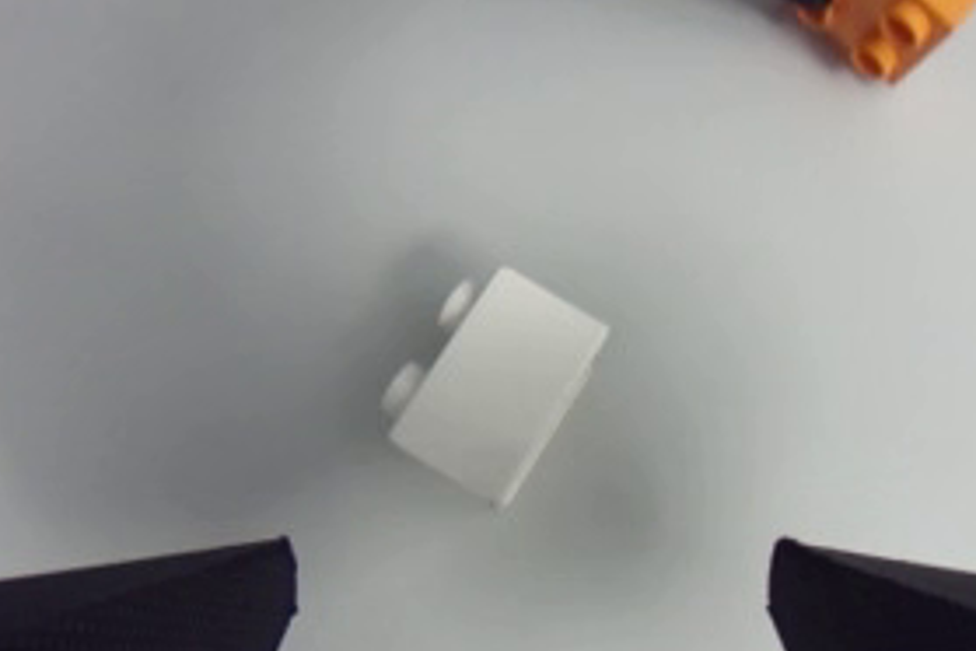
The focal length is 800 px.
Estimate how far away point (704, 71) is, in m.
0.16
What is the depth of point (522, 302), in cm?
11.7
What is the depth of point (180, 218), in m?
0.15
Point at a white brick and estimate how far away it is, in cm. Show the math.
Pixel: (498, 386)
Endpoints: (434, 468), (549, 288)
Size in pixels = √((549 - 434)² + (468 - 288)²) = 214 px
Physical size ≈ 3.1 cm
Depth = focal length · physical size / size in pixels = 800 · 3.1 / 214 = 11.6 cm
